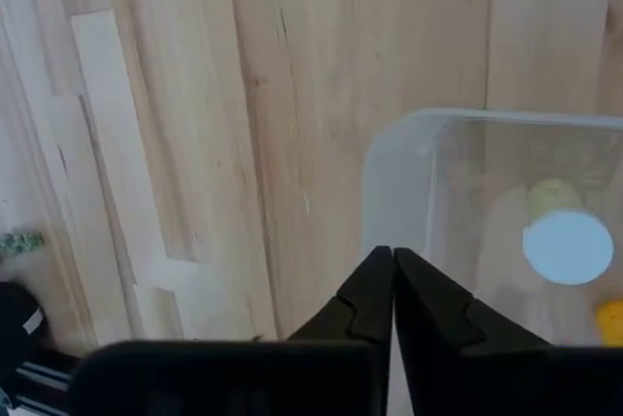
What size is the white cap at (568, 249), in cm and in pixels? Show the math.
True size ≈ 2.7 cm
Edge pixels: (568, 210), (568, 283)
Apparent size = 283 − 210 = 73 px
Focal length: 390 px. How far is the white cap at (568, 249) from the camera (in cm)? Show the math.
Depth = focal length × true size / apparent size = 390 × 2.7 / 73 = 14.4 cm
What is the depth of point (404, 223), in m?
0.226
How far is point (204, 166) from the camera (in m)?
0.264
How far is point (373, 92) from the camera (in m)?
0.209
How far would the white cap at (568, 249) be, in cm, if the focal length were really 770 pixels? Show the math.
Depth = focal length × true size / apparent size = 770 × 2.7 / 73 = 28.5 cm
